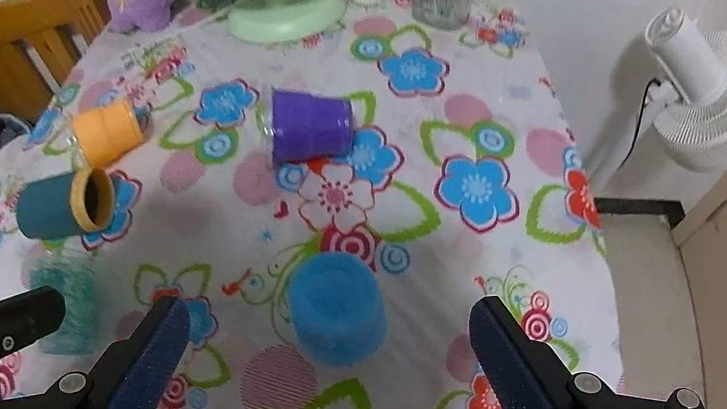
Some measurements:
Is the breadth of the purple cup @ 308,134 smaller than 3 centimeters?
Nope.
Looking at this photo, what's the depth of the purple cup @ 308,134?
34.0 centimeters.
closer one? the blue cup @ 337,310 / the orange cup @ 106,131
The blue cup.
